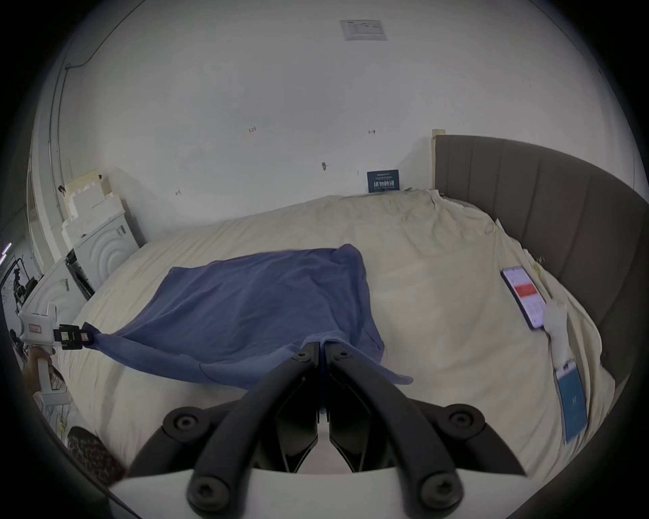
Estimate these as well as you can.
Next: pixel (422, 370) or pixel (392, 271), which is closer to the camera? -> Pixel (422, 370)
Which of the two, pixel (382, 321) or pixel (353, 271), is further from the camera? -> Pixel (353, 271)
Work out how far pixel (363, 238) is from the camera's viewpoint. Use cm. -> Approximately 54.4 cm
